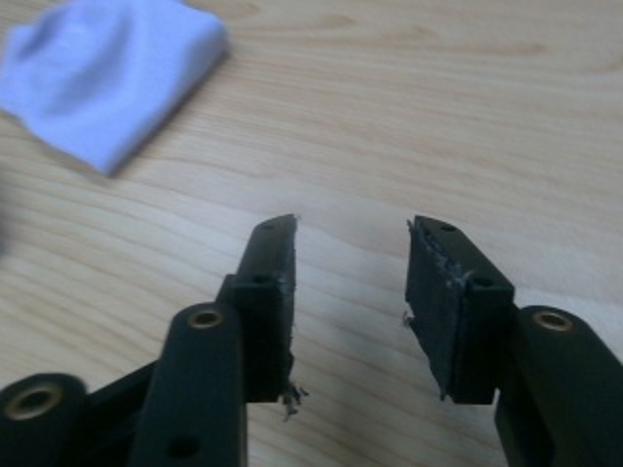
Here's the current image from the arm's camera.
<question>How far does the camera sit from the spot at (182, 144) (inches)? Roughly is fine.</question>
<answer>The depth of the spot at (182, 144) is 7 in.</answer>
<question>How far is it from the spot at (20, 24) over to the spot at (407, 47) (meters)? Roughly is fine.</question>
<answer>The estimated distance from the spot at (407, 47) to the spot at (20, 24) is 0.21 m.</answer>
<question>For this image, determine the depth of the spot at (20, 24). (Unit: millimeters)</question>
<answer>Along the camera's viewing axis, the spot at (20, 24) is 225 mm out.</answer>
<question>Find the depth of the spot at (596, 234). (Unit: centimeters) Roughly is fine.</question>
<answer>The z-distance from the camera to the spot at (596, 234) is 14 cm.</answer>
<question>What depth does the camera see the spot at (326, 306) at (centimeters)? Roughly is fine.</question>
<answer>The spot at (326, 306) is at a depth of 13 cm.</answer>
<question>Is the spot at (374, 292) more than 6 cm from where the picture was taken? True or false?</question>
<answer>true</answer>
